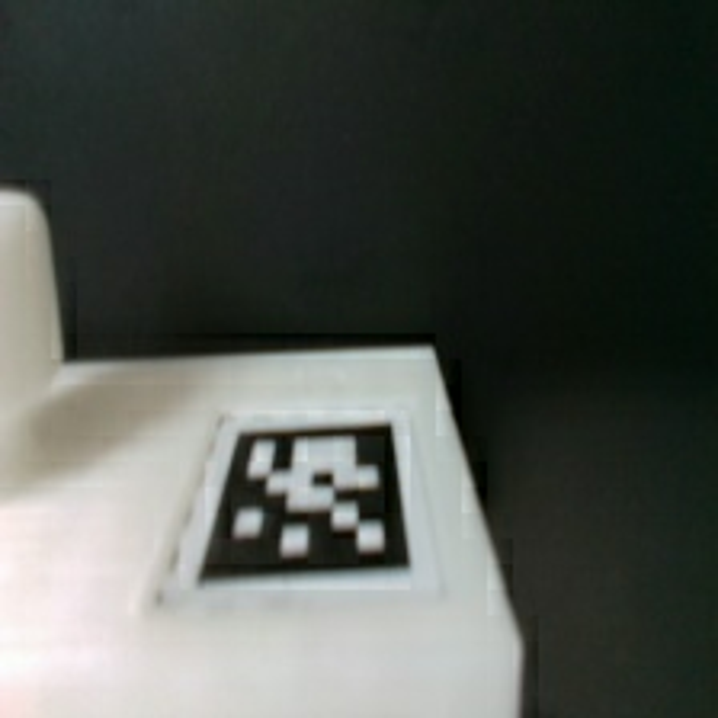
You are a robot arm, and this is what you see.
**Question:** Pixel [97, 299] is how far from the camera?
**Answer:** Approximately 0.087 m.

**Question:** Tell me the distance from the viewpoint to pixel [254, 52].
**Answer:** Approximately 0.078 m.

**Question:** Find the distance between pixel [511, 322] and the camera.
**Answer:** Approximately 0.087 m.

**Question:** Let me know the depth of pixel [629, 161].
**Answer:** Approximately 0.082 m.

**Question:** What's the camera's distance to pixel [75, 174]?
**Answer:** Approximately 0.083 m.

